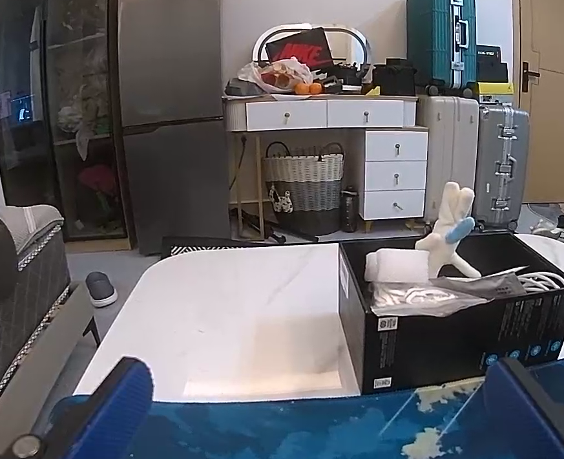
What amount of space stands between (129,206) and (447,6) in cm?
191.8

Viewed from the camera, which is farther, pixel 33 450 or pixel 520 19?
pixel 520 19

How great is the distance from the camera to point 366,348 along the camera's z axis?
0.236 meters

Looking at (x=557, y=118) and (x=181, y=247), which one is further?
(x=557, y=118)

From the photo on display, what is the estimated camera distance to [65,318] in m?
1.011

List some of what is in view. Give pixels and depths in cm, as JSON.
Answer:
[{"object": "wooden door", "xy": [555, 74], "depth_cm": 215.0}, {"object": "plush", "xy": [446, 236], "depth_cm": 29.4}, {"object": "grey fridge", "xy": [171, 100], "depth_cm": 168.7}, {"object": "white roll", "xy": [391, 265], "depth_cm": 25.5}]

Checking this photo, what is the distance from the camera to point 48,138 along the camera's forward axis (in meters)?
1.804

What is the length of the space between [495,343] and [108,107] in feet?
6.395

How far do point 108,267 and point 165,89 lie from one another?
0.880 m

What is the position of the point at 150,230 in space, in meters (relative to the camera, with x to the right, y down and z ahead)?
(-0.659, 0.001, 1.904)

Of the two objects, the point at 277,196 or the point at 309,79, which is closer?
the point at 309,79

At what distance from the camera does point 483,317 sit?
232mm

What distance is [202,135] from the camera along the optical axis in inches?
69.49

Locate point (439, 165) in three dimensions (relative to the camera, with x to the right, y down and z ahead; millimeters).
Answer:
(806, -338, 1912)

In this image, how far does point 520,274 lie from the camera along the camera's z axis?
0.929 ft

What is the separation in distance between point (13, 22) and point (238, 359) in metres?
2.275

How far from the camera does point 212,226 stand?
1.951 metres

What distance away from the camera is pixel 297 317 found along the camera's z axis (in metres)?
0.352
